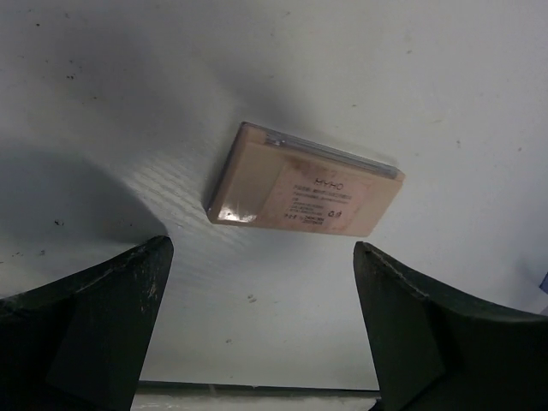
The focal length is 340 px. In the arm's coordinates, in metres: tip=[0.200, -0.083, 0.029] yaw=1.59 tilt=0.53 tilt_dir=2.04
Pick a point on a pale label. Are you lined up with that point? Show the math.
Pale label: pixel (312, 201)
Going straight down, the gripper lands at: (247, 228)
Error right in the picture ~ 0.035 m
Error up in the picture ~ 0.005 m
Picture right, in the arm's axes = (cos(yaw), sin(yaw)) = (cos(1.59), sin(1.59)) = (-0.019, 1.000)
Picture up, in the arm's axes = (-sin(yaw), cos(yaw)) = (-1.000, -0.019)
Move = error right * picture right + error up * picture up = 0.035 * (-0.019, 1.000) + 0.005 * (-1.000, -0.019) = (-0.006, 0.035) m
Target = tip + move = (0.200, -0.083) + (-0.006, 0.035) = (0.194, -0.048) m
Length of the move = sqrt((-0.006)**2 + 0.035**2) = 0.036 m
Lined up (within 0.02 m)? 0.036 >= 0.02, so no
